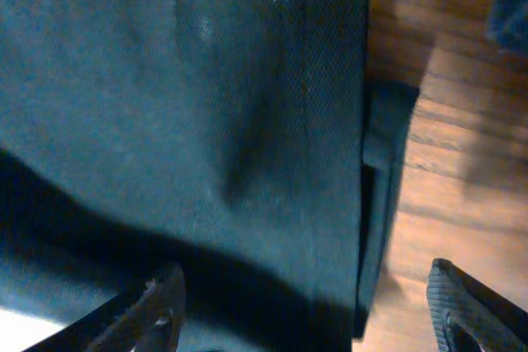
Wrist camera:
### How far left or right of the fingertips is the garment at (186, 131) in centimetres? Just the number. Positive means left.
+3.9

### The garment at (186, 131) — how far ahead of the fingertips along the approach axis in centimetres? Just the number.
3.4

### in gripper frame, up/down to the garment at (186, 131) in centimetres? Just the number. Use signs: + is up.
+3.5

